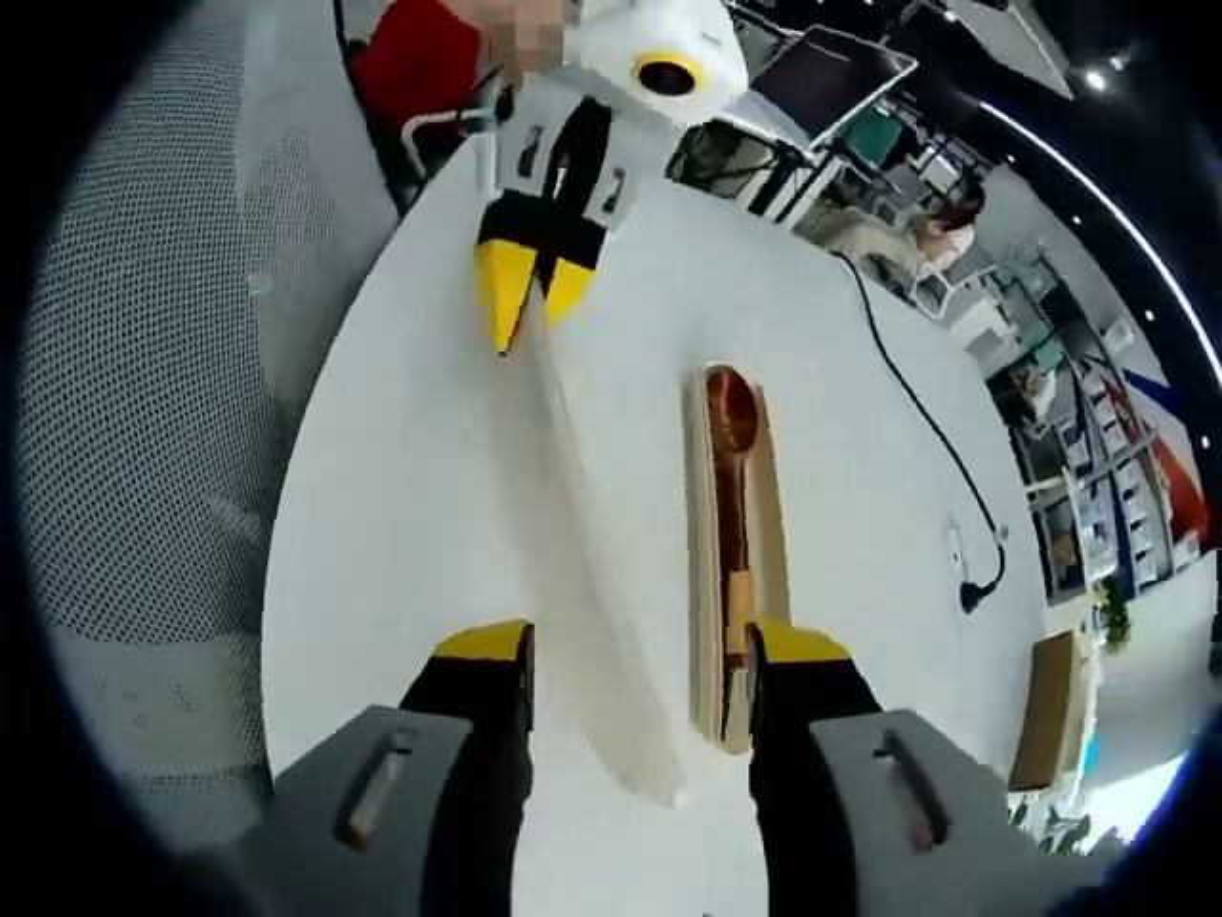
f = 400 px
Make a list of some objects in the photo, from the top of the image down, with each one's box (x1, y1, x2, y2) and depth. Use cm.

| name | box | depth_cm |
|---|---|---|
| wooden spoon | [706, 365, 760, 737] | 25.3 |
| beige rectangular tray | [684, 367, 790, 755] | 23.3 |

